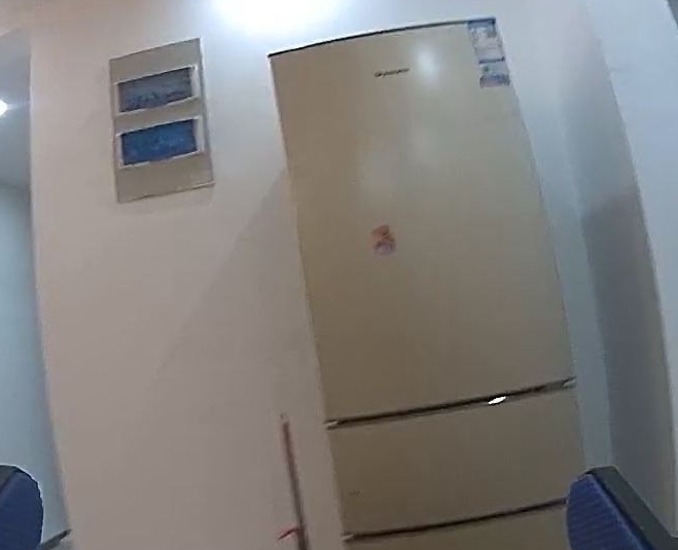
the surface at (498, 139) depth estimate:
1.3 m
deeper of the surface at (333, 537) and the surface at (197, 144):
the surface at (197, 144)
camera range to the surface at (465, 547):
1.2 m
